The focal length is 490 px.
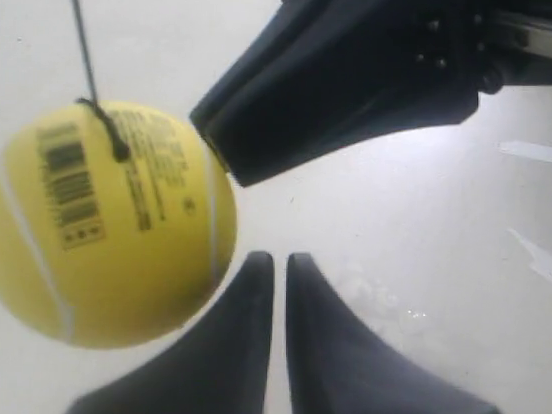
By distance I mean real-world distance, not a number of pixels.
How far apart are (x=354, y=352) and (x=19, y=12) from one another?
613 mm

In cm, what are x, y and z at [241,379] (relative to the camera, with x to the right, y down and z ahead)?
(-0.4, 2.2, 6.5)

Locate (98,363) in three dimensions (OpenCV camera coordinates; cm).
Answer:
(-9.3, 8.2, 26.9)

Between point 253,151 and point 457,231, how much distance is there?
0.241 metres

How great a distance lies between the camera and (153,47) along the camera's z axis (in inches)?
19.57

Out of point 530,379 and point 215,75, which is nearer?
point 530,379

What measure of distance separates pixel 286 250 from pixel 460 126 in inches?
7.69

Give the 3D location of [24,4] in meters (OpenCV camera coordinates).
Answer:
(-0.290, -0.234, 0.567)

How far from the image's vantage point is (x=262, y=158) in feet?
0.411

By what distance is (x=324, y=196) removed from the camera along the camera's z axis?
35.0 cm

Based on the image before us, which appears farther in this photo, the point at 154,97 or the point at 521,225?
the point at 154,97

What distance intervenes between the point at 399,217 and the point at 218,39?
29.0 centimetres

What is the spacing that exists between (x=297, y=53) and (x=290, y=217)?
229 millimetres

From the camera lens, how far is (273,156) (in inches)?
4.92

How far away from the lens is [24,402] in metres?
0.256

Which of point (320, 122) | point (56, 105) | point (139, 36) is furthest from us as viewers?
point (139, 36)

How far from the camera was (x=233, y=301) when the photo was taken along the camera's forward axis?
92 millimetres

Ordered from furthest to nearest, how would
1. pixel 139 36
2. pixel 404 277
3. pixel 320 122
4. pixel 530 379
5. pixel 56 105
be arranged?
pixel 139 36 → pixel 56 105 → pixel 404 277 → pixel 530 379 → pixel 320 122

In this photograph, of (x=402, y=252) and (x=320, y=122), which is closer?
(x=320, y=122)

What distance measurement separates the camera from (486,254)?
0.314 metres

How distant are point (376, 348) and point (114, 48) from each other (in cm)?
49.1

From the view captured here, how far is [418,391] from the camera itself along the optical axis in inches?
2.44

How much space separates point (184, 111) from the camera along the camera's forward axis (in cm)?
42.1
